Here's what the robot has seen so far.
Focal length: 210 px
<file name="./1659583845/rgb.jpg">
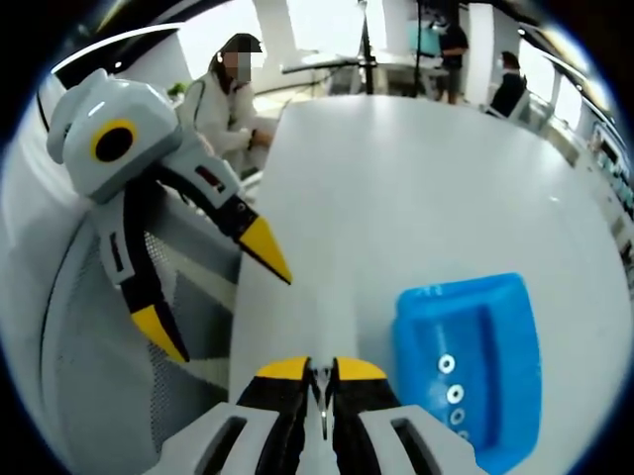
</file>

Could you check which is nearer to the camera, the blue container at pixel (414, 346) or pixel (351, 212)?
The blue container at pixel (414, 346).
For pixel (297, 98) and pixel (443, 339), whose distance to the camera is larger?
Pixel (297, 98).
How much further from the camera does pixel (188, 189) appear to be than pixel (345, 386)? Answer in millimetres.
48 millimeters.
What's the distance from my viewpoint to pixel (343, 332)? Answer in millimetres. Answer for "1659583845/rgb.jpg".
175 millimeters.
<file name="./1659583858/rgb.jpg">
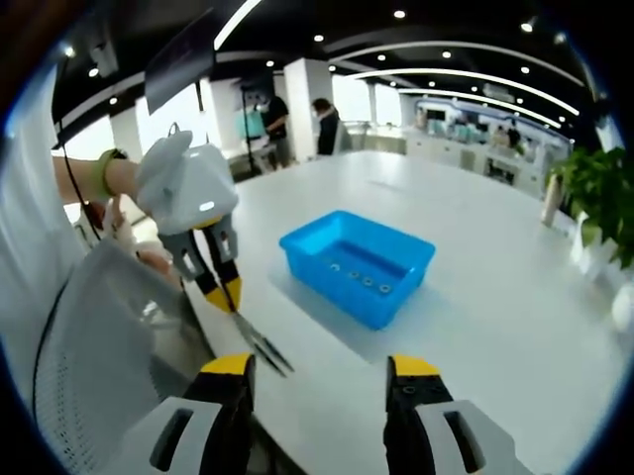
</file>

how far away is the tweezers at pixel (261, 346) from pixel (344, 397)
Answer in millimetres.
102 millimeters.
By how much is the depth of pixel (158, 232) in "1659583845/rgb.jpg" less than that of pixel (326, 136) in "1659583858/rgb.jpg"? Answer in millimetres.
1534 millimeters.
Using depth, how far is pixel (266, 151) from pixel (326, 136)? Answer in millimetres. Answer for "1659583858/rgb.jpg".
795 millimeters.
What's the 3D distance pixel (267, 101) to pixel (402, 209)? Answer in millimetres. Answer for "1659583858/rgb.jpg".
1938 millimeters.
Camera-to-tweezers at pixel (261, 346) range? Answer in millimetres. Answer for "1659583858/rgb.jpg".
204 millimeters.
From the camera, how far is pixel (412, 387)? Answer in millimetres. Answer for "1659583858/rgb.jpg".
68 millimeters.
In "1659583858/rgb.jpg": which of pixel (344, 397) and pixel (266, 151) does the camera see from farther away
Pixel (266, 151).
